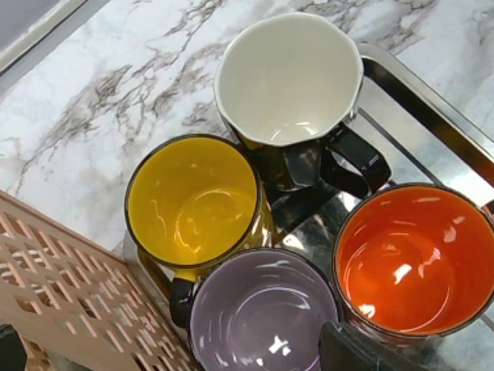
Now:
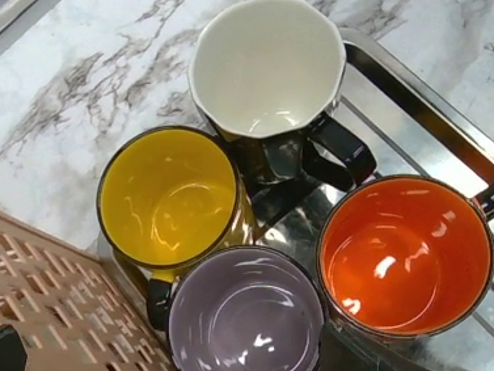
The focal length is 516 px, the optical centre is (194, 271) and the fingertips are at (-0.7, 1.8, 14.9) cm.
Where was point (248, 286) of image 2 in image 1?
[266, 288]
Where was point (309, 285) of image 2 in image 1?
[326, 288]
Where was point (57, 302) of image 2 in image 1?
[87, 295]
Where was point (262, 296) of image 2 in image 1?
[280, 299]
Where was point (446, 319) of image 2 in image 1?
[455, 322]
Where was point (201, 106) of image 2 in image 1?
[226, 116]
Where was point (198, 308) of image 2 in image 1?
[218, 307]
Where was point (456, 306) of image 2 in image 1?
[466, 309]
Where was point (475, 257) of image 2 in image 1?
[484, 263]
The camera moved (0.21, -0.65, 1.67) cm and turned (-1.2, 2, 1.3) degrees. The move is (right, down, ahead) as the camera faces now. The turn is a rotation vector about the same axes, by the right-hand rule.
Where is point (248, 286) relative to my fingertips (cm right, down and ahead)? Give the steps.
Same point in image 1: (266, 288)
Lens distortion: small
Without the rotation = (266, 288) rotated by (1.2, -2, -1.3) degrees = (248, 276)
Shift in y = 276 − 286 = -10 px
Pixels from centre = 276 − 271 = 5 px
Depth = (focal length × move down − pixels from centre × move ahead) / shift = (516 × (-0.65) − 5 × 1.67) / (-10) = (-335.4 − 8.35) / (-10) = -343.75 / (-10) = 34.4 cm
Right of the camera = (x − centre x) × depth / focal length = (248 − 194) × 34.4 / 516 = 3.6 cm
Down from the camera = (y − centre y) × depth / focal length = (286 − 271) × 34.4 / 516 = 1.0 cm
From the fingertips = (right, down, depth) − fingertips = (3.6, 1.0, 34.4) − (-0.7, 1.8, 14.9) = (4.3, -0.8, 19.5) cm
Between the fingers? no
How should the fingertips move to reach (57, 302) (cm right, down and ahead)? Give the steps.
Same point in image 1: (87, 295)
Lens distortion: small
Without the rotation = (87, 295) rotated by (1.2, -2, -1.3) degrees = (69, 287)
Shift in y = 287 − 302 = -15 px
Pixels from centre = 287 − 271 = 16 px
Depth = (focal length × move down − pixels from centre × move ahead) / shift = (516 × (-0.65) − 16 × 1.67) / (-15) = (-335.4 − 26.72) / (-15) = -362.12 / (-15) = 24.1 cm
Right of the camera = (x − centre x) × depth / focal length = (57 − 194) × 24.1 / 516 = -6.4 cm
Down from the camera = (y − centre y) × depth / focal length = (302 − 271) × 24.1 / 516 = 1.4 cm
From the fingertips = (right, down, depth) − fingertips = (-6.4, 1.4, 24.1) − (-0.7, 1.8, 14.9) = (-5.7, -0.4, 9.2) cm
Between the fingers? no
